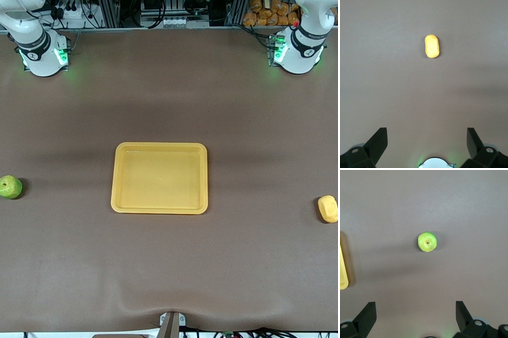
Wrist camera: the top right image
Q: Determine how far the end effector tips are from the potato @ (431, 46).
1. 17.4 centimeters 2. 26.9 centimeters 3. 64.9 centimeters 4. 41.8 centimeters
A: 4.
